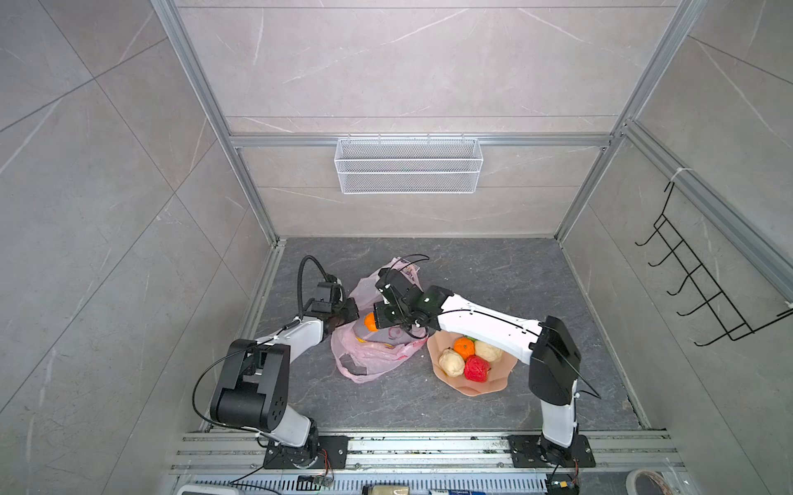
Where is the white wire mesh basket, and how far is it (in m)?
(379, 158), 0.938 m
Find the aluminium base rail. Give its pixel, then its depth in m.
(645, 463), 0.746 m
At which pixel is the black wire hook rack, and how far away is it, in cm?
(734, 325), 59.4 cm
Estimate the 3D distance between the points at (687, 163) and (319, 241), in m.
1.150
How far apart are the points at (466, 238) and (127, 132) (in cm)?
104.6
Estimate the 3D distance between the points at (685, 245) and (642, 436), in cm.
50.3
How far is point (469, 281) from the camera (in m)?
1.093
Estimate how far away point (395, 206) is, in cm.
115.7
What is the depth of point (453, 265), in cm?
114.1
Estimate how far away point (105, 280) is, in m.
0.568
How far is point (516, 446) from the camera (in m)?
0.754
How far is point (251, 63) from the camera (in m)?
0.787
